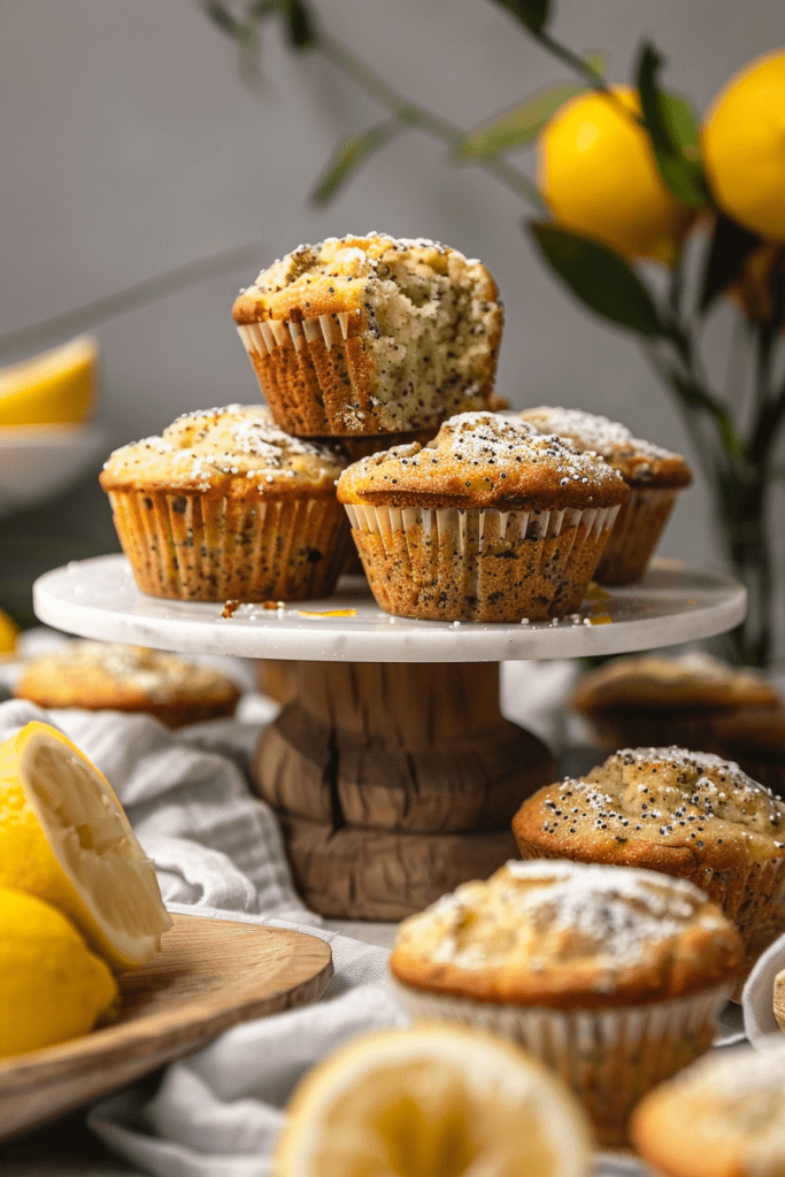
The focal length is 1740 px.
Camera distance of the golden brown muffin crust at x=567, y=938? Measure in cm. 35.9
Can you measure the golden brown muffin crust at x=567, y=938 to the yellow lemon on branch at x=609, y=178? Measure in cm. 37.9
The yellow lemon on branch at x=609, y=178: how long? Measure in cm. 7.2
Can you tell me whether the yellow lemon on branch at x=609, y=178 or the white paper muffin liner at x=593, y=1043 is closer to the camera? white paper muffin liner
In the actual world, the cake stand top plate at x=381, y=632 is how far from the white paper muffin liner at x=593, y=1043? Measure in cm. 15.1
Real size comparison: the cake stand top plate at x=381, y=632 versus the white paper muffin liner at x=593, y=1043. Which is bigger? cake stand top plate
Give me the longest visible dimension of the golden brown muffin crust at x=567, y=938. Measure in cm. 7.2
